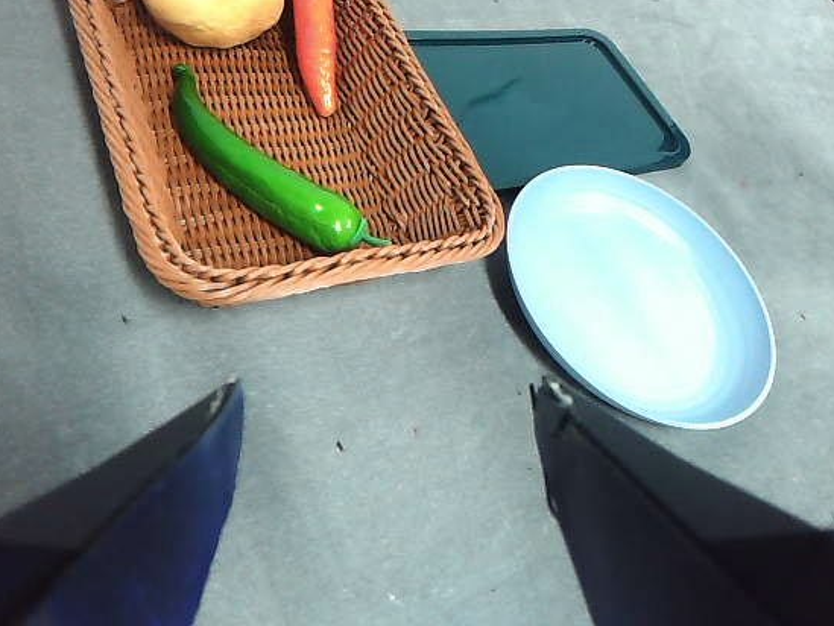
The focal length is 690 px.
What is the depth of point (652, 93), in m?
0.62
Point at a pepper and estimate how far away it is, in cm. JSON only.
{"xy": [280, 193], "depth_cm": 36.1}
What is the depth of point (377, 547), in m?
0.32
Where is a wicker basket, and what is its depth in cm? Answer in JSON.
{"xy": [391, 151], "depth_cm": 42.4}
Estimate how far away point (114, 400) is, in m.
0.31
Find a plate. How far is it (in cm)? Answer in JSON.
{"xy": [638, 298], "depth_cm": 46.7}
